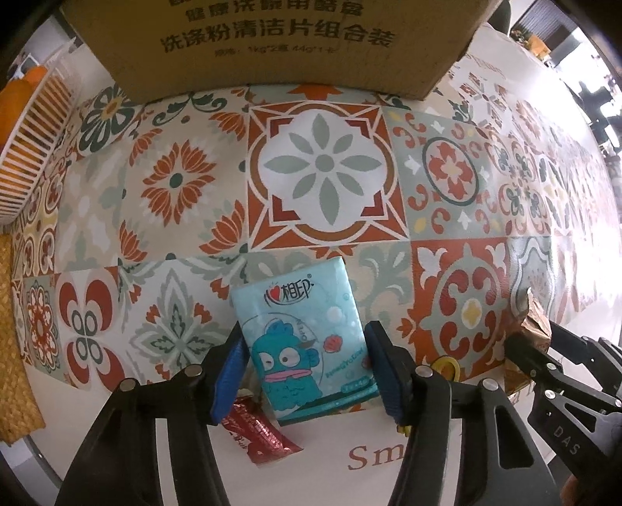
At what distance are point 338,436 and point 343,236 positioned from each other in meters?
0.12

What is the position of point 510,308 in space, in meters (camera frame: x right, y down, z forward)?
(0.156, 0.034, 0.133)

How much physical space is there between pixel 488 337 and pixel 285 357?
0.471 feet

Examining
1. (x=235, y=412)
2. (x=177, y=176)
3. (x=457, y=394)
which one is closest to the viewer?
(x=457, y=394)

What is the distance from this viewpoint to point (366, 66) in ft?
0.36

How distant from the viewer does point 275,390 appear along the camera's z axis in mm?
95

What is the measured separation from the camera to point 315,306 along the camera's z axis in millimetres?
98

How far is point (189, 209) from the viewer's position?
12.4cm

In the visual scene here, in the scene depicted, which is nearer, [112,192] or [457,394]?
[457,394]

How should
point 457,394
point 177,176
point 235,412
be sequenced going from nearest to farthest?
point 457,394 → point 235,412 → point 177,176

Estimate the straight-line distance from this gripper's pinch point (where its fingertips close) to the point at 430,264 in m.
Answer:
0.08

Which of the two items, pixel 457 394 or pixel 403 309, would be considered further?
pixel 403 309

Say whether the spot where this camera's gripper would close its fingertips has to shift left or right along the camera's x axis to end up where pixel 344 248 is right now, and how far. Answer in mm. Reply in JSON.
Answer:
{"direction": "right", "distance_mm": 20}

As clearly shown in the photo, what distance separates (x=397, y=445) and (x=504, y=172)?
0.23 m

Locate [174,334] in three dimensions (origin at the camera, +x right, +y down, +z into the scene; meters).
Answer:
(-0.078, 0.041, 0.119)

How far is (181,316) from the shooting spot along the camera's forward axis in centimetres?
12.1

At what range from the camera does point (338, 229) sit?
0.13 meters

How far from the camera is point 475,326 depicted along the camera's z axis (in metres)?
0.13

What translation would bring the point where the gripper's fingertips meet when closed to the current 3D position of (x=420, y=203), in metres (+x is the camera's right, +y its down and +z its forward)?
(0.070, -0.072, 0.002)

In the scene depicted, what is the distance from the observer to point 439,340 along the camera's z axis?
0.13 m

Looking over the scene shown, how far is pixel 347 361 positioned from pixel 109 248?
0.16m

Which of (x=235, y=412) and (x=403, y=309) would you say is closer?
(x=235, y=412)

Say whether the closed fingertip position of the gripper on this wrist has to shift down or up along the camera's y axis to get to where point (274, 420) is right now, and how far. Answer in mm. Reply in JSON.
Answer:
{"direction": "down", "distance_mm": 58}

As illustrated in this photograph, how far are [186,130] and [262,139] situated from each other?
56 millimetres

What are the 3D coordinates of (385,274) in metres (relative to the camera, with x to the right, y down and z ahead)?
(0.043, 0.005, 0.129)

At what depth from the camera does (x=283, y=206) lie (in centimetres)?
12.8

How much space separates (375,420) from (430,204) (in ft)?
0.46
